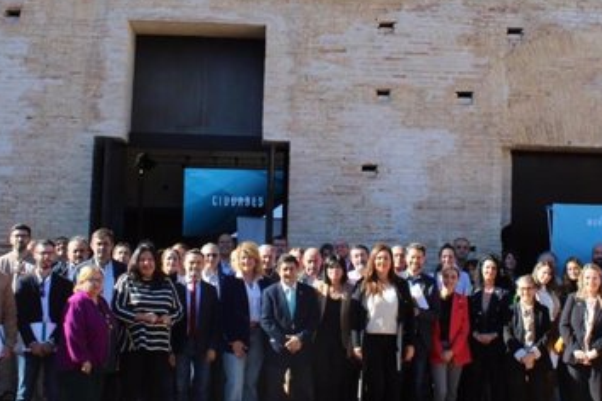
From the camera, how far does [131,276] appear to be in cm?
757

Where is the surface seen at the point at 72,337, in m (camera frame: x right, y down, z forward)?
(-1.77, 1.06, 7.05)

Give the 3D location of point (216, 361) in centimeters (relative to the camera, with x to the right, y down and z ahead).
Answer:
(-74, 143, 803)

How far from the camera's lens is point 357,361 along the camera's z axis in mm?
7959

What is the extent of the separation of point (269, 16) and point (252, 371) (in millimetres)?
5671

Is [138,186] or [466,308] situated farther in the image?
[138,186]

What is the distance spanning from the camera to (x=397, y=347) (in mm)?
7871

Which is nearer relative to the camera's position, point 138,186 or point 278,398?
point 278,398

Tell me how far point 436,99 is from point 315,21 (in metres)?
1.99

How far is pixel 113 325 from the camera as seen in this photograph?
7434 millimetres

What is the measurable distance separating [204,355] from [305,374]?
0.90m

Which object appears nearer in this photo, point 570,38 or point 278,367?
point 278,367

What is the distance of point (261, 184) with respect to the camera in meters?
13.2

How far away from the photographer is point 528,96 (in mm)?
12143

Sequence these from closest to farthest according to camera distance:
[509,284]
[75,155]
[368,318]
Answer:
1. [368,318]
2. [509,284]
3. [75,155]

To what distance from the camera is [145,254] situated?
7.50 m

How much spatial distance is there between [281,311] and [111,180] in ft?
15.6

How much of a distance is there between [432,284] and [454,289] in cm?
26

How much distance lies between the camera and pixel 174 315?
24.9 ft

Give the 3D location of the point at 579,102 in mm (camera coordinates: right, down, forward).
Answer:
(3896, -1366, 12158)

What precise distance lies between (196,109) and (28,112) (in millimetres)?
2266

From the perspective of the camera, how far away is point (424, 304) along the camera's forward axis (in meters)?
7.99

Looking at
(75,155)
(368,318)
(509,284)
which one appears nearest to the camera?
(368,318)
